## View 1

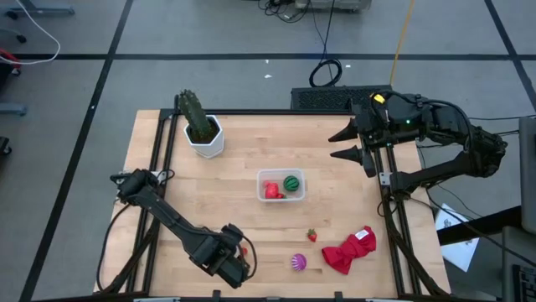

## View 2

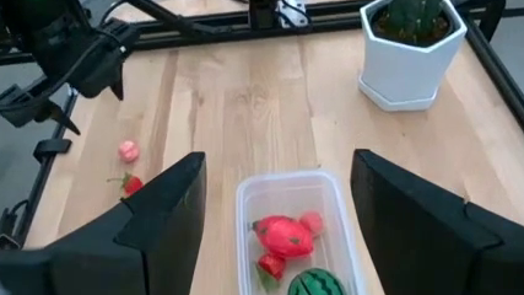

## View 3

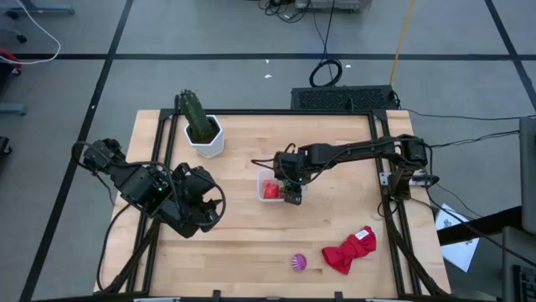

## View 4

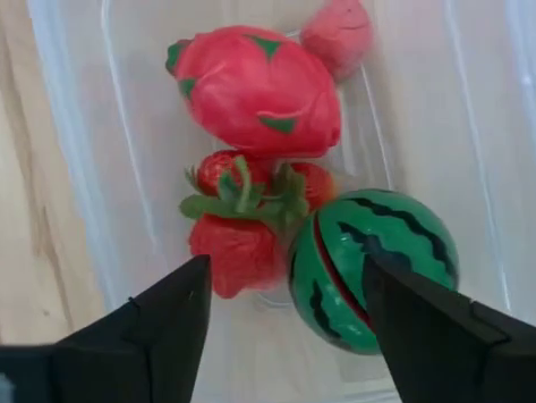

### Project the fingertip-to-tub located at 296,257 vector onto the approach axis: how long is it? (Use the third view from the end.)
277 millimetres

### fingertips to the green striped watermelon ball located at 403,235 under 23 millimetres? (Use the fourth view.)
No

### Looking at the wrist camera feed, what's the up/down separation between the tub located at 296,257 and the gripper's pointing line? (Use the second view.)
282 millimetres down

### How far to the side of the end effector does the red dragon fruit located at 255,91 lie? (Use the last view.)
9 millimetres left

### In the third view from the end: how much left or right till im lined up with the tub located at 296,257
55 millimetres right

